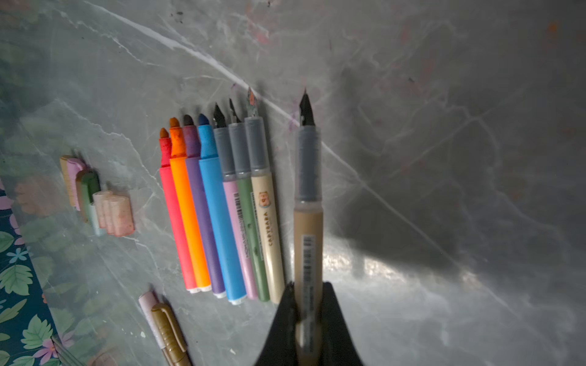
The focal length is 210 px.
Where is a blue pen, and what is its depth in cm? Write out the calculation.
Location: (208, 162)
Edges: (199, 115), (238, 304)
Apparent size = sqrt((238 - 199)^2 + (304 - 115)^2) = 193 px
True size: about 12.3 cm
Distance = focal length * true size / apparent size = 210 * 12.3 / 193 = 13.4 cm
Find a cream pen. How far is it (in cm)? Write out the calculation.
Location: (314, 242)
Edges: (294, 228), (322, 228)
Apparent size = 322 - 294 = 28 px
True size: about 1.0 cm
Distance = focal length * true size / apparent size = 210 * 1.0 / 28 = 7.5 cm
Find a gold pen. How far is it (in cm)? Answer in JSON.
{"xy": [169, 331], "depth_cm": 21.4}
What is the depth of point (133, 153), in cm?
19.0
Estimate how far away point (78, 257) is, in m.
0.320
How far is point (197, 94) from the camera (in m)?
0.140
